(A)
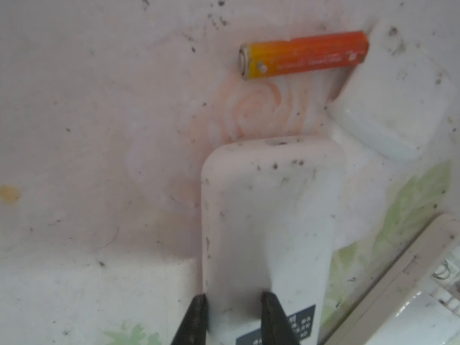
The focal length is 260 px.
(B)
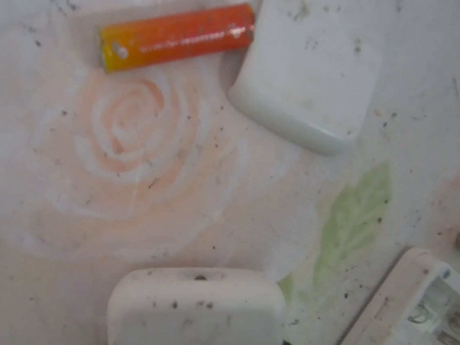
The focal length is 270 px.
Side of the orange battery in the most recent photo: left.
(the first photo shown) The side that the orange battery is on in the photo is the right.
